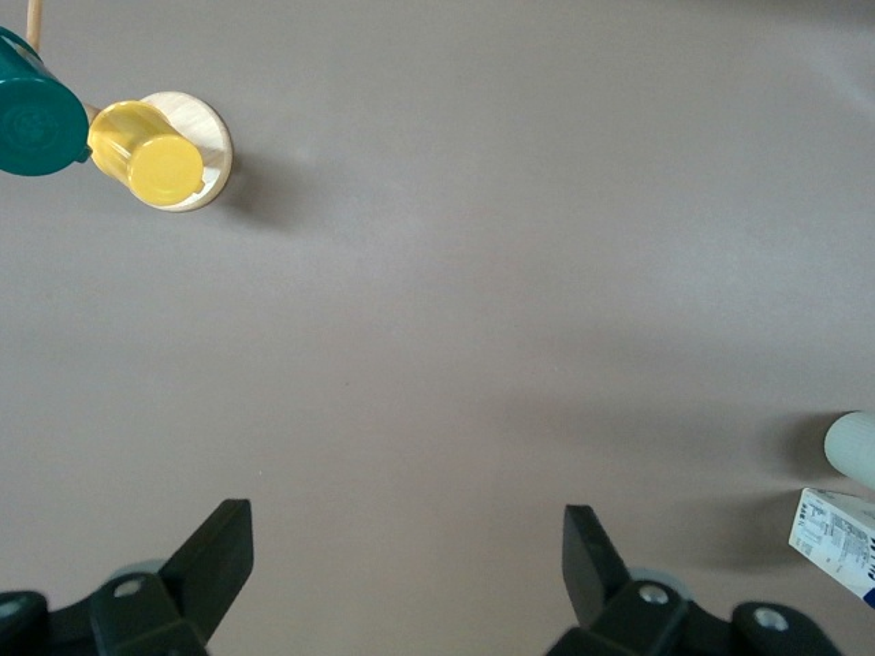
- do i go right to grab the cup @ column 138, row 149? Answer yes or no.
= No.
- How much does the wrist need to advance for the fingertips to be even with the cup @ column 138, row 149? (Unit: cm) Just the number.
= 29.2
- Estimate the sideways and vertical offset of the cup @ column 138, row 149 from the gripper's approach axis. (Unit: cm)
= left: 24.3, up: 19.1
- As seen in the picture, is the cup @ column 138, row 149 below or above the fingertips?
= Above.
